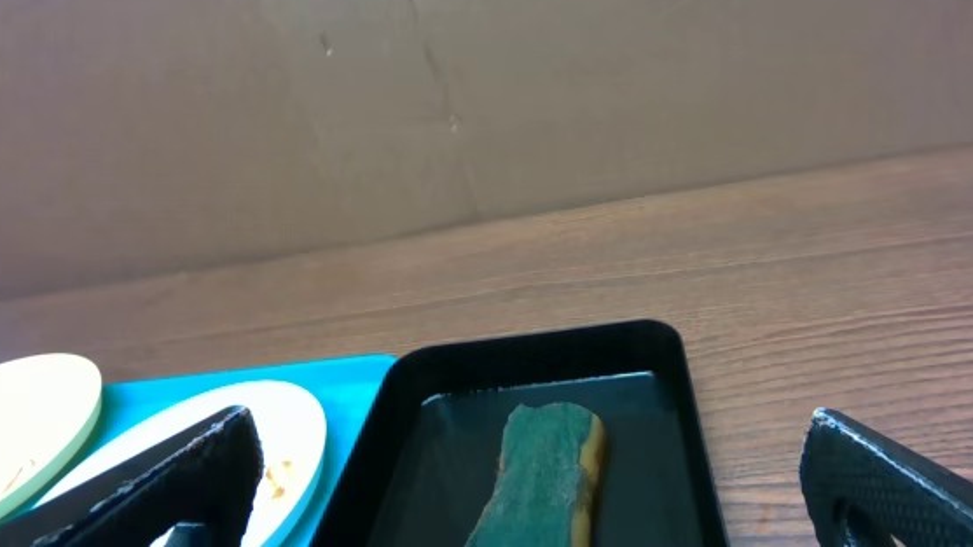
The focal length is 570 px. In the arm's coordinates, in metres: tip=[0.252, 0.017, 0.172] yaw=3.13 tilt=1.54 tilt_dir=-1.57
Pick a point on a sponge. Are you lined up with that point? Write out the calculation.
Sponge: at (554, 436)
Spot straight below the gripper: below the picture
Gap right in the picture ≈ -0.022 m
Gap up in the picture ≈ 0.152 m
Picture right, in the arm's axes = (cos(yaw), sin(yaw)) = (cos(3.13), sin(3.13)) = (-1.000, 0.012)
Picture up, in the arm's axes = (-sin(yaw), cos(yaw)) = (-0.012, -1.000)
Move = gap right × picture right + gap up × picture up = -0.022 × (-1.000, 0.012) + 0.152 × (-0.012, -1.000) = (0.020, -0.152) m
Goal = tip + move = (0.252, 0.017) + (0.020, -0.152) = (0.272, -0.135) m
Distance to move = √(0.020² + (-0.152)²) = 0.153 m
Lined up (within 0.02 m)? 0.153 ≥ 0.02, so no
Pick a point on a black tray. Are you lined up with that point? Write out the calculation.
Black tray: at (414, 486)
Spot straight below the gripper: below the picture
Gap right in the picture ≈ -0.108 m
Gap up in the picture ≈ 0.153 m
Picture right, in the arm's axes = (cos(yaw), sin(yaw)) = (cos(3.13), sin(3.13)) = (-1.000, 0.012)
Picture up, in the arm's axes = (-sin(yaw), cos(yaw)) = (-0.012, -1.000)
Move = gap right × picture right + gap up × picture up = -0.108 × (-1.000, 0.012) + 0.153 × (-0.012, -1.000) = (0.106, -0.154) m
Goal = tip + move = (0.252, 0.017) + (0.106, -0.154) = (0.358, -0.137) m
Distance to move = √(0.106² + (-0.154)²) = 0.187 m
Lined up (within 0.02 m)? 0.187 ≥ 0.02, so no
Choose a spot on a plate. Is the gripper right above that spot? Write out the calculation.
Plate: at (285, 409)
Spot straight below the gripper: below the picture
Gap right in the picture ≈ -0.211 m
Gap up in the picture ≈ 0.223 m
Picture right, in the arm's axes = (cos(yaw), sin(yaw)) = (cos(3.13), sin(3.13)) = (-1.000, 0.012)
Picture up, in the arm's axes = (-sin(yaw), cos(yaw)) = (-0.012, -1.000)
Move = gap right × picture right + gap up × picture up = -0.211 × (-1.000, 0.012) + 0.223 × (-0.012, -1.000) = (0.208, -0.226) m
Goal = tip + move = (0.252, 0.017) + (0.208, -0.226) = (0.460, -0.209) m
Distance to move = √(0.208² + (-0.226)²) = 0.307 m
Lined up (within 0.02 m)? 0.307 ≥ 0.02, so no
